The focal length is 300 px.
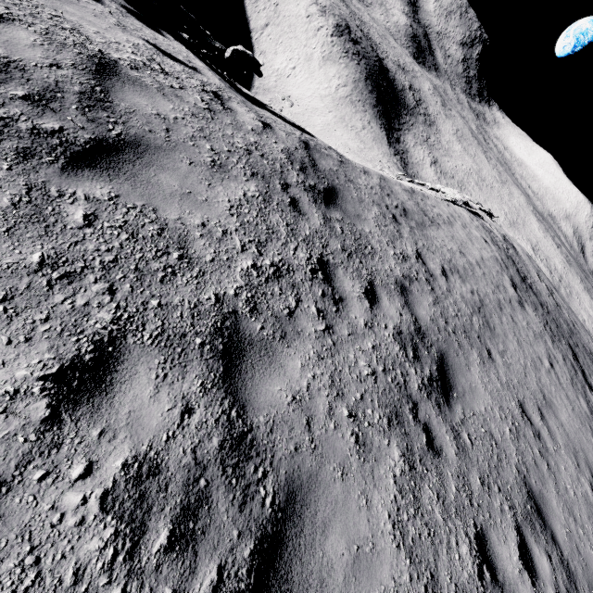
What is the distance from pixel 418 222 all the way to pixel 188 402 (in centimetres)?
912

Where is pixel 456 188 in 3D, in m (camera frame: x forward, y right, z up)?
(78.31, 42.22, 28.51)

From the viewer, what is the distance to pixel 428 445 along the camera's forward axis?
398 centimetres

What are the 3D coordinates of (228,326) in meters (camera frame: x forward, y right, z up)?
(3.00, -0.69, -0.30)

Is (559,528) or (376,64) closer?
(559,528)

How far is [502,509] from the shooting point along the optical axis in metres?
4.27

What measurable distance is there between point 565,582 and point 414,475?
10.8 ft

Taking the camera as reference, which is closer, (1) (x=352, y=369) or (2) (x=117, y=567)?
(2) (x=117, y=567)

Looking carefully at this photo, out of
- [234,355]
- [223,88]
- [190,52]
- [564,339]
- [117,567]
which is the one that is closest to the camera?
[117,567]

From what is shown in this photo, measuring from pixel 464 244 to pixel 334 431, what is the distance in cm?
1119

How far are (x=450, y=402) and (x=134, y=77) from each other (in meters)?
6.84

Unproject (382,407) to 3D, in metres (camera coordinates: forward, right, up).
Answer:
(3.80, 1.10, -1.42)

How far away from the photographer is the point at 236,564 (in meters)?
2.06

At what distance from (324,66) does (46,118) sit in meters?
76.2

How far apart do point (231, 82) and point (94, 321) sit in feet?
32.8

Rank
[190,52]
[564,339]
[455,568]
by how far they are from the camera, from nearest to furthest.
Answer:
[455,568]
[190,52]
[564,339]

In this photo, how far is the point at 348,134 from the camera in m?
57.2

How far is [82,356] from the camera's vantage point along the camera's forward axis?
2.12 m

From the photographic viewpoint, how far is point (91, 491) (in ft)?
5.93

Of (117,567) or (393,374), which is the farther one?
(393,374)

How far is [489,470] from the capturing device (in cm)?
457

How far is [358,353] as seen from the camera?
4.05m

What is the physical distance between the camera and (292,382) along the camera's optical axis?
3137mm
